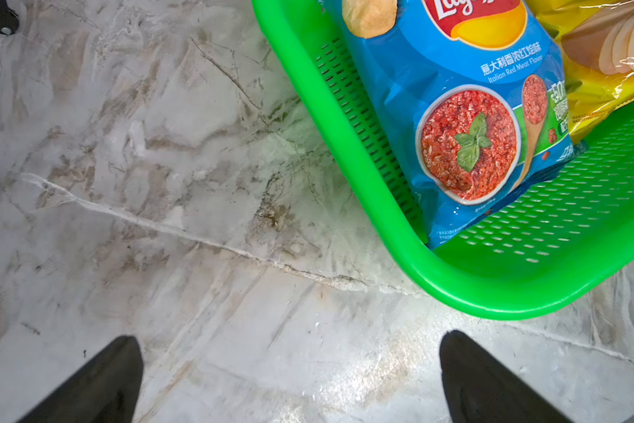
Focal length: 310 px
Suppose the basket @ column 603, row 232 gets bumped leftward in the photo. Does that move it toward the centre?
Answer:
Yes.
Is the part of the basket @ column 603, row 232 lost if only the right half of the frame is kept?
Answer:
No.
